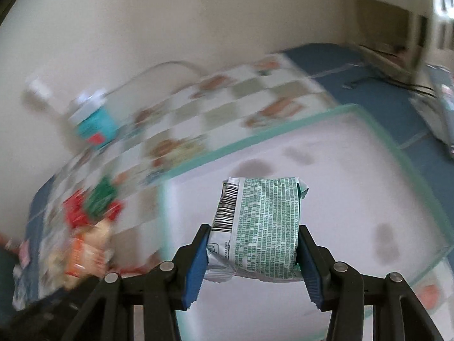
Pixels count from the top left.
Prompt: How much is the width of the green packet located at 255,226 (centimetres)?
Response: I'd put it at 4.8 cm.

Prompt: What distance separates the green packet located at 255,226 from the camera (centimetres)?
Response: It's about 10.6 cm away.

